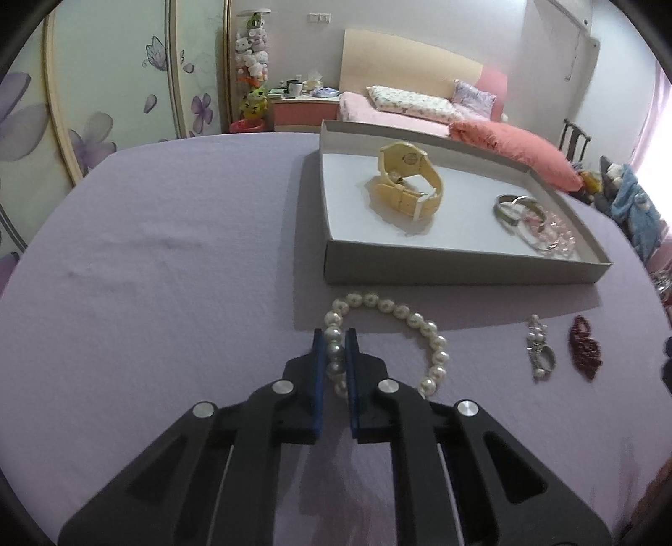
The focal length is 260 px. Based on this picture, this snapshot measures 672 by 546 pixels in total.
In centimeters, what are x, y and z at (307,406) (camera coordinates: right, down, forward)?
(-0.8, 3.9, 6.9)

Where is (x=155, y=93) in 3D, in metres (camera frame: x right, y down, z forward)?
(-0.812, -0.821, 0.731)

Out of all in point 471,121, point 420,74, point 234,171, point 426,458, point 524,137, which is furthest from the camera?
point 420,74

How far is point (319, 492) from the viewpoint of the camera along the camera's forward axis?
0.08 meters

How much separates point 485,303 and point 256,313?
15.0 centimetres

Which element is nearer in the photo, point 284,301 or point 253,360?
point 253,360

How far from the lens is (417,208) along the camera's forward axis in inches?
7.41

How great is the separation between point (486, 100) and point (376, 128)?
215.4 centimetres

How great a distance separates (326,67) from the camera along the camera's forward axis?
1506 millimetres

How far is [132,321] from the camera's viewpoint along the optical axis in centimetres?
12.2

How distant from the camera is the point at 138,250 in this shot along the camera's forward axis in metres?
0.16

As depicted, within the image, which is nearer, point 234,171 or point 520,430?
point 520,430

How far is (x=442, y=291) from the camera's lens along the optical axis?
160 mm

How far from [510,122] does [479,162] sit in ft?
8.04

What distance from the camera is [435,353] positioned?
5.05 inches

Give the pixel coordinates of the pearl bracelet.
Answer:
(392, 336)

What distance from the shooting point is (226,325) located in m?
0.13

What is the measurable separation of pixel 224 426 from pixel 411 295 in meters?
0.13
